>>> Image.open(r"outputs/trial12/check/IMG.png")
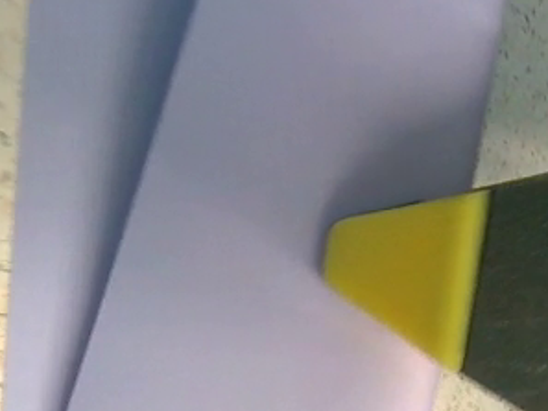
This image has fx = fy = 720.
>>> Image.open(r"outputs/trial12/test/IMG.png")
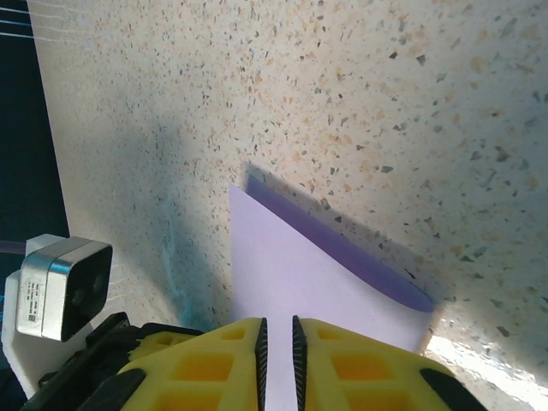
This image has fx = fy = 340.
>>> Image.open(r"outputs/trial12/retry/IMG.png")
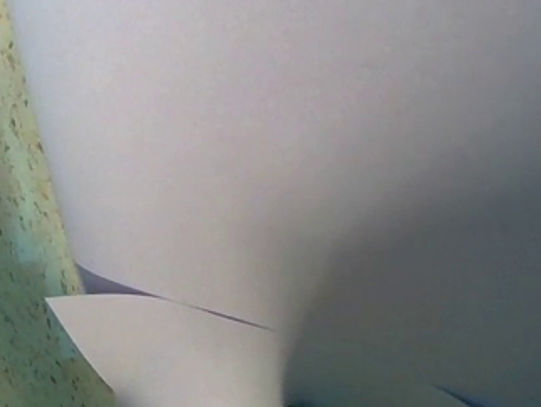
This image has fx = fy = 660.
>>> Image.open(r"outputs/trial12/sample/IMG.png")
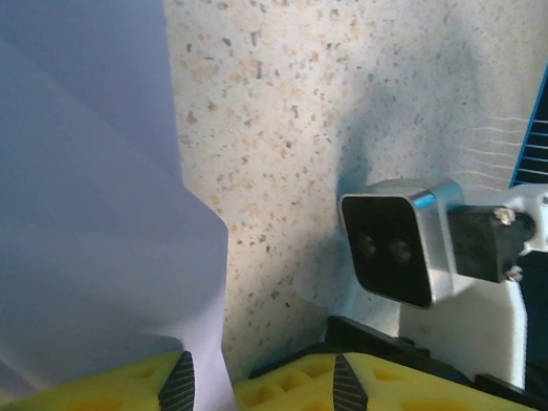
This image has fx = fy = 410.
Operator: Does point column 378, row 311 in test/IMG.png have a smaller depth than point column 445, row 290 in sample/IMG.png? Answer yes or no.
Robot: Yes
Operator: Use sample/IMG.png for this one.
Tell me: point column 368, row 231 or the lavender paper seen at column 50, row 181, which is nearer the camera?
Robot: lavender paper seen at column 50, row 181
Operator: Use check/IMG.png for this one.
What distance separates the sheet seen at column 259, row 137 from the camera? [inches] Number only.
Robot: 6.5
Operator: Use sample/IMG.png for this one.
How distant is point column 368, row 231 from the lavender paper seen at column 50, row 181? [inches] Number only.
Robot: 4.4
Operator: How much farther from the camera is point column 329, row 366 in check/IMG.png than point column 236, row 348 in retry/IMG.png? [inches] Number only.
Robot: 2.5
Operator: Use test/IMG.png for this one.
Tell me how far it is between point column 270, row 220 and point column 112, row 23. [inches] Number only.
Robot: 8.6
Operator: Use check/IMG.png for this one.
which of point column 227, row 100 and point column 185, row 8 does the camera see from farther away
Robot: point column 185, row 8
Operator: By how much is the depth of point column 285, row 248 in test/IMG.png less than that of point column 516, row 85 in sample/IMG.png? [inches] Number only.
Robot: 10.5
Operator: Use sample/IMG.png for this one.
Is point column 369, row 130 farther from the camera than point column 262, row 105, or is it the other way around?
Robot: point column 369, row 130
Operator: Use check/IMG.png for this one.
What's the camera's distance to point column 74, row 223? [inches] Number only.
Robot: 6.9
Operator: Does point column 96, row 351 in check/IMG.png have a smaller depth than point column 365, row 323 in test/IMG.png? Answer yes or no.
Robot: No
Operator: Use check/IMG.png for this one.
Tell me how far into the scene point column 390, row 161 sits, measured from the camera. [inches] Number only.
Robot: 6.6
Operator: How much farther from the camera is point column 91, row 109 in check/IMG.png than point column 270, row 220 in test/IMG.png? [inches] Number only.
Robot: 1.1
